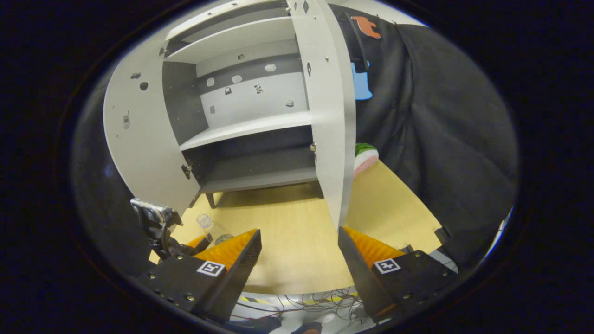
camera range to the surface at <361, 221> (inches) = 18.0
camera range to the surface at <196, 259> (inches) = 2.6
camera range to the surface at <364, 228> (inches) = 16.9
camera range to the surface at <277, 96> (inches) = 22.7
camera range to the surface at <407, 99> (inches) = 24.7
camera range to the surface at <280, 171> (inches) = 22.1
